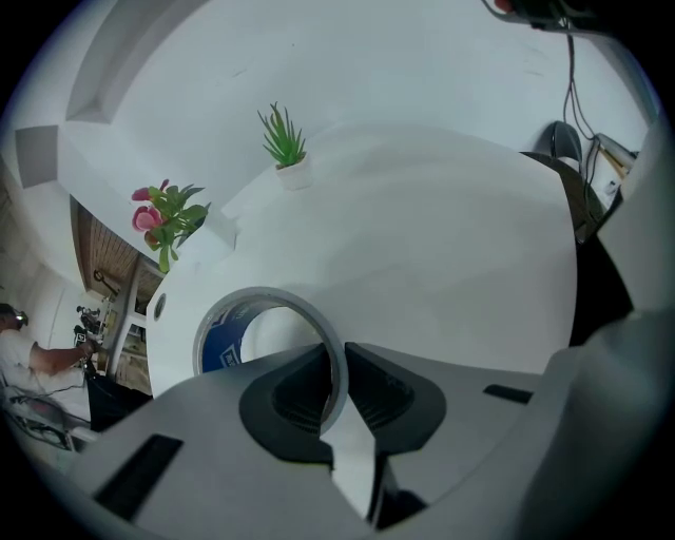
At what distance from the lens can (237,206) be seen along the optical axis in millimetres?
308

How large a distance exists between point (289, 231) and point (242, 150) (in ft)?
1.687

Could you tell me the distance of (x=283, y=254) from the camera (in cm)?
18.9

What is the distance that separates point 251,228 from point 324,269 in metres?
0.166

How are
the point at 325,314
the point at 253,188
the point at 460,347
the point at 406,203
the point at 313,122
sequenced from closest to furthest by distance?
the point at 460,347 → the point at 325,314 → the point at 406,203 → the point at 253,188 → the point at 313,122

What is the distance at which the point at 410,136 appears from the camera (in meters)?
0.248

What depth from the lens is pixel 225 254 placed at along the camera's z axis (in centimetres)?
22.4

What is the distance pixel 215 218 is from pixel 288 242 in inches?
4.91

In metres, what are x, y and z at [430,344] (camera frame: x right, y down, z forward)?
(0.071, 0.058, 0.103)

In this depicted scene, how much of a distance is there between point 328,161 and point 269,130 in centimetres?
12.6

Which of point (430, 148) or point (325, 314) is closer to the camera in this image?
point (325, 314)

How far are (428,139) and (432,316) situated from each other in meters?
0.322

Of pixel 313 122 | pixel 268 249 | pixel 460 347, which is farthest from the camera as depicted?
pixel 313 122

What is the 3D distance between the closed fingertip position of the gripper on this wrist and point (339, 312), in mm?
31

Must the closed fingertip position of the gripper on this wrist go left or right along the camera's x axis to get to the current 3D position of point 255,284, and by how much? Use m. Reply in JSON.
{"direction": "left", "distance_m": 0.107}

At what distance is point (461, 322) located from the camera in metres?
0.102

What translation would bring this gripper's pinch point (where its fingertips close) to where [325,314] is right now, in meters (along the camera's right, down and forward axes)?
(-0.019, -0.011, 0.030)

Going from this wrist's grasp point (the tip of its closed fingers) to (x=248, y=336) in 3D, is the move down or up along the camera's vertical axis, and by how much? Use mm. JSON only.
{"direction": "down", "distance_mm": 21}

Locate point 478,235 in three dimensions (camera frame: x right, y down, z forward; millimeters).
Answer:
(141, -33, 127)

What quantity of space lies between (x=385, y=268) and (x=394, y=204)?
86 mm

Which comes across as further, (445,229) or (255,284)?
(255,284)

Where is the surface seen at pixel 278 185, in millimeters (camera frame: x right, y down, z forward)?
(-116, -166, 286)

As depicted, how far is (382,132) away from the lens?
286mm

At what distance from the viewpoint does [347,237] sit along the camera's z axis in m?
0.171

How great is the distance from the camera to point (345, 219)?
0.185m

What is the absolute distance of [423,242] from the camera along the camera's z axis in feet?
0.468

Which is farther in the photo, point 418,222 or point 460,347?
point 418,222
